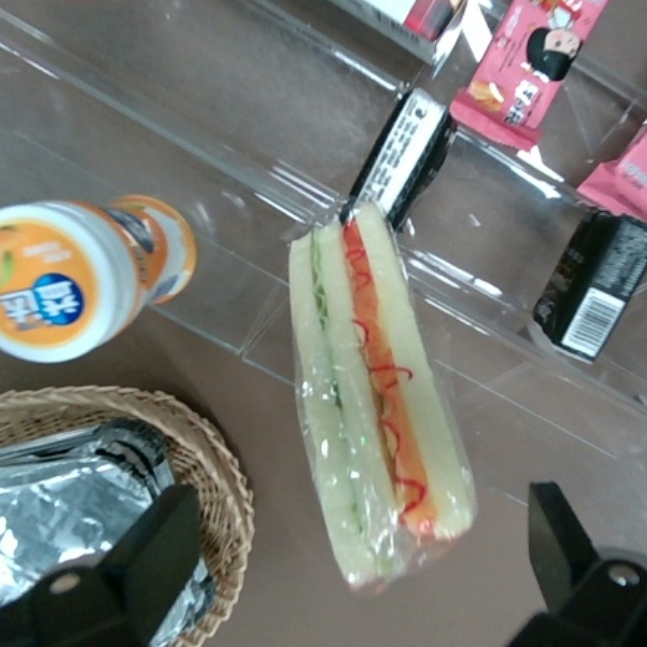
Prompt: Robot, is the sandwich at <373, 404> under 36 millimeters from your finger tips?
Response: Nope

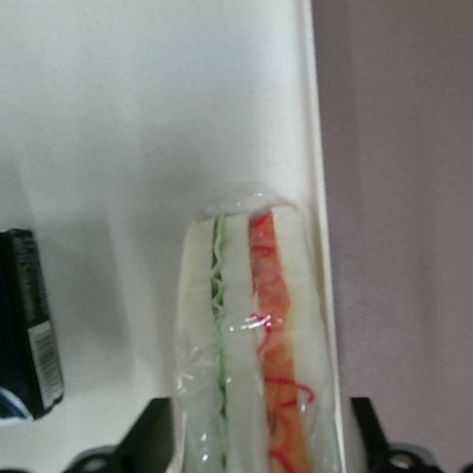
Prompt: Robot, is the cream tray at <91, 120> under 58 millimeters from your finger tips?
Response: Nope

